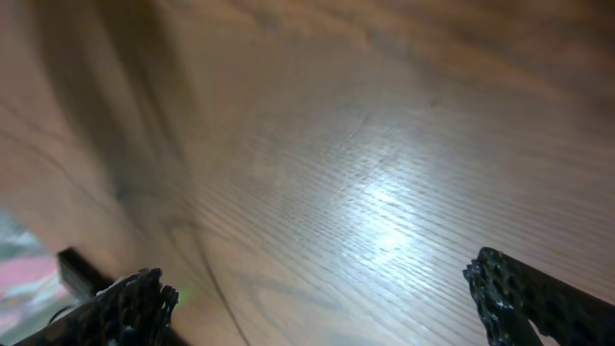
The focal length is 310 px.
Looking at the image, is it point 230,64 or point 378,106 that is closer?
point 378,106

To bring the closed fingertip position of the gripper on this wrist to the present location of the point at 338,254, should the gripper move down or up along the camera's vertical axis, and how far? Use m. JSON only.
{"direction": "down", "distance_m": 0.025}

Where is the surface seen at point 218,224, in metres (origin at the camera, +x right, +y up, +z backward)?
(-0.079, -0.049, -0.288)

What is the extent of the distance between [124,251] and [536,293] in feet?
1.477

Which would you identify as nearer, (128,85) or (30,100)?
(128,85)

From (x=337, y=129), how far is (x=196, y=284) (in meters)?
0.247

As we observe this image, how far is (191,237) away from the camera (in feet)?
1.039

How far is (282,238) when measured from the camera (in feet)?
0.825

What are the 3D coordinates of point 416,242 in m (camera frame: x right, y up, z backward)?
(0.069, -0.044, -0.193)

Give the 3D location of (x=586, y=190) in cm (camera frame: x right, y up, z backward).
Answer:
(13.1, -0.9, -14.3)

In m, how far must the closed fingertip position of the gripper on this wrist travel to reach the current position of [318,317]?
0.182

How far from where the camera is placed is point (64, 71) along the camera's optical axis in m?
0.356

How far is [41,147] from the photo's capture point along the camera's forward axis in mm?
452

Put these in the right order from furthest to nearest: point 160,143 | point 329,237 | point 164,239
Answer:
point 164,239, point 160,143, point 329,237

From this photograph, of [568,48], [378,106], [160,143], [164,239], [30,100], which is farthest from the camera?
[30,100]

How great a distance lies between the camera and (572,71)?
13.4 centimetres

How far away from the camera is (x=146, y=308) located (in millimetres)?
88

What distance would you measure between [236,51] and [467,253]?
0.200 meters

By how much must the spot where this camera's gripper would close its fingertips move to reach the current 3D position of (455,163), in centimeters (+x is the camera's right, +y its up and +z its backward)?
(8.2, 3.9, -7.4)

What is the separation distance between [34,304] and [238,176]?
40.84 inches

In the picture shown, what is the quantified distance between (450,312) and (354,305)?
0.221 ft

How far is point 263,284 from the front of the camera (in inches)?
10.96

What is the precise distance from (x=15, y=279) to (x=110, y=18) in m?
0.908

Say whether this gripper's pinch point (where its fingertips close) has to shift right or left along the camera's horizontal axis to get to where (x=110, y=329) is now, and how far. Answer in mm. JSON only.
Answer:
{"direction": "left", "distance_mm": 46}

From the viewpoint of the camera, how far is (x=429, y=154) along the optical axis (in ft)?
0.573

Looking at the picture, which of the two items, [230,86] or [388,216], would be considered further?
[230,86]

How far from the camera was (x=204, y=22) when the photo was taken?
231 millimetres
